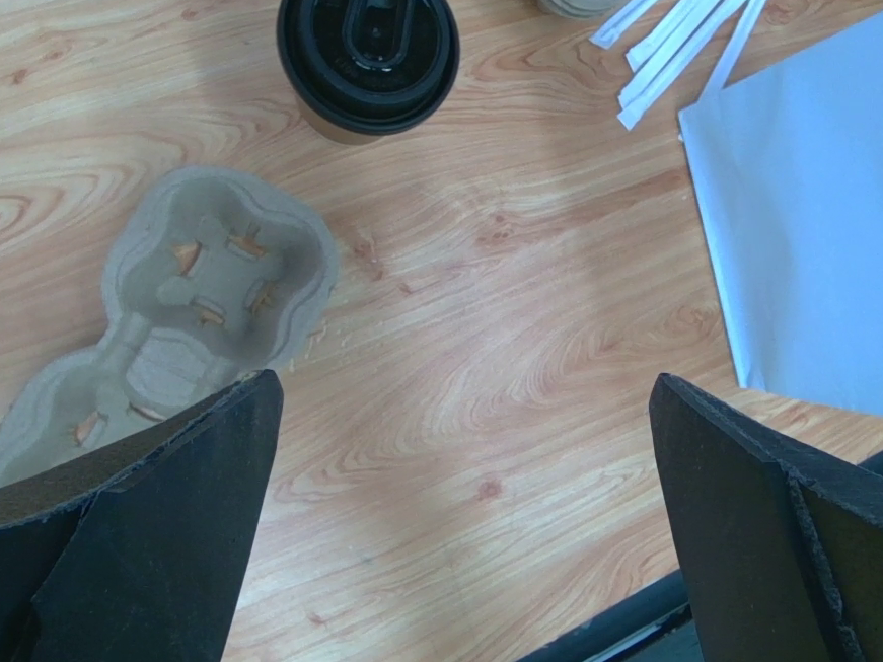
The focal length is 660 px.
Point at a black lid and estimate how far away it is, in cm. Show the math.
Pixel: (366, 20)
Endpoints: (278, 40), (457, 40)
Span in pixels = 457 - 278 = 179 px
Physical span ≈ 8.6 cm
Distance from the camera = focal length × physical span / span in pixels = 660 × 8.6 / 179 = 31.7 cm
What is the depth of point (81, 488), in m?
0.082
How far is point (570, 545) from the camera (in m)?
0.451
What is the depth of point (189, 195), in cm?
34.6
